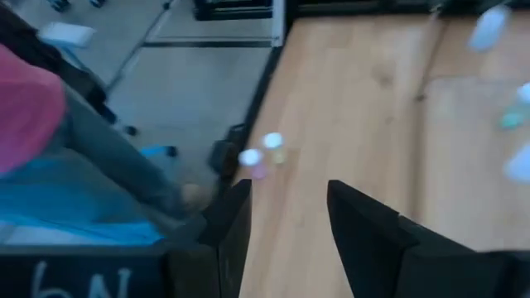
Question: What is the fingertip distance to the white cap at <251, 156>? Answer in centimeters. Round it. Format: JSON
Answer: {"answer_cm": 30}

